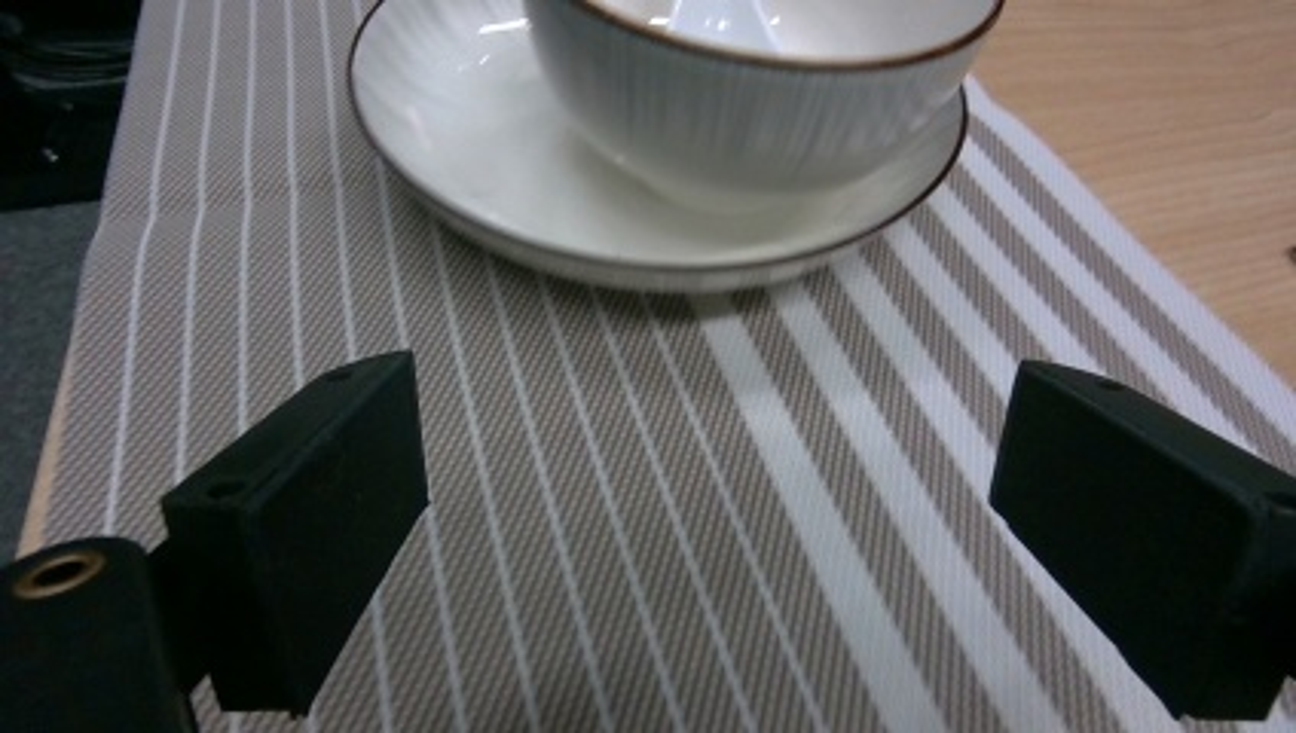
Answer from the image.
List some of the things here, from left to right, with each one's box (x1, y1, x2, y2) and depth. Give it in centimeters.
- striped cloth placemat: [28, 0, 1296, 733]; 15.1 cm
- white ceramic plate: [348, 0, 966, 293]; 21.4 cm
- white ceramic bowl: [526, 0, 1003, 211]; 13.9 cm

